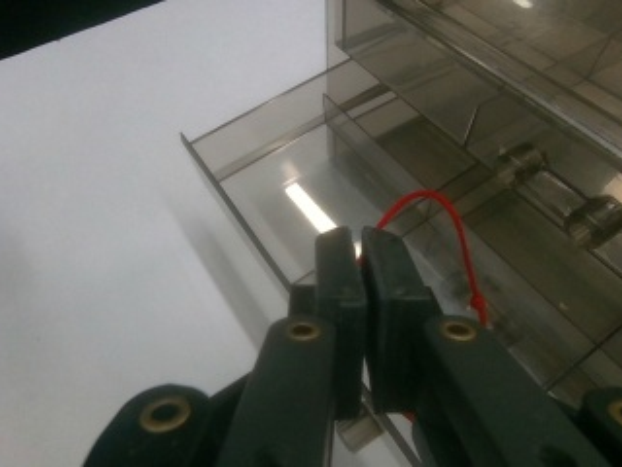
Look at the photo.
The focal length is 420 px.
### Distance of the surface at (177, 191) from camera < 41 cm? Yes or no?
Yes.

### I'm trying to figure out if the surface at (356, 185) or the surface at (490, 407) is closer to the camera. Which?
In this photo, of the surface at (356, 185) and the surface at (490, 407), the one closer to the camera is the surface at (490, 407).

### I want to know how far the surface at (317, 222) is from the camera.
Looking through the camera, the surface at (317, 222) is about 22.6 cm away.

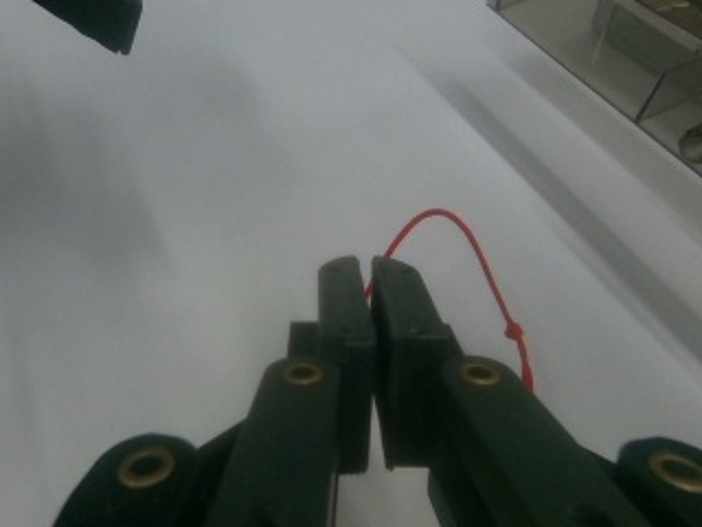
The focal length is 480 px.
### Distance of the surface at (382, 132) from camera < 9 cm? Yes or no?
No.

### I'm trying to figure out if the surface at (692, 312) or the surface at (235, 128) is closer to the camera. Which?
In this photo, of the surface at (692, 312) and the surface at (235, 128), the one closer to the camera is the surface at (692, 312).

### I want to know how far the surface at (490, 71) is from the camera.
Looking through the camera, the surface at (490, 71) is about 22.6 cm away.

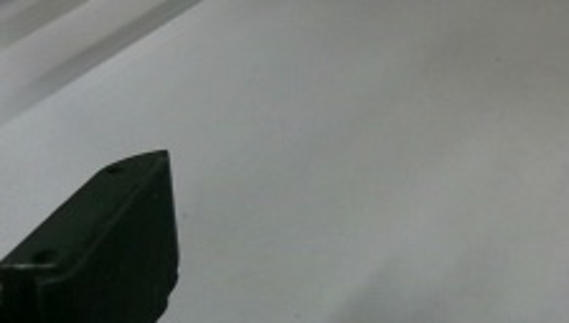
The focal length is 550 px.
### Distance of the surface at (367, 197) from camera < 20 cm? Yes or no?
Yes.

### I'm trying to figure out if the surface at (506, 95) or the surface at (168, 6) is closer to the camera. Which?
In this photo, of the surface at (506, 95) and the surface at (168, 6), the one closer to the camera is the surface at (506, 95).

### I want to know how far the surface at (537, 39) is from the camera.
Looking through the camera, the surface at (537, 39) is about 19.3 cm away.

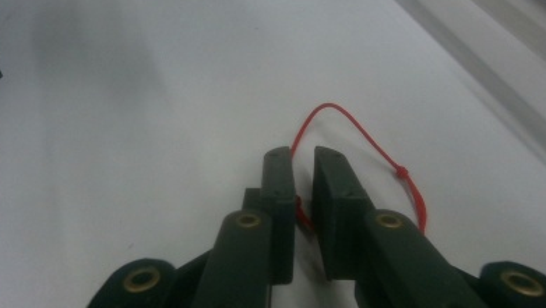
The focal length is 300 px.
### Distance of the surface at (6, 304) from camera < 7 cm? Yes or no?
No.

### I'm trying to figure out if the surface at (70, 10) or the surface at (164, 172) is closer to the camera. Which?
In this photo, of the surface at (70, 10) and the surface at (164, 172), the one closer to the camera is the surface at (164, 172).

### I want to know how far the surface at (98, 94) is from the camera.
Looking through the camera, the surface at (98, 94) is about 14.1 cm away.

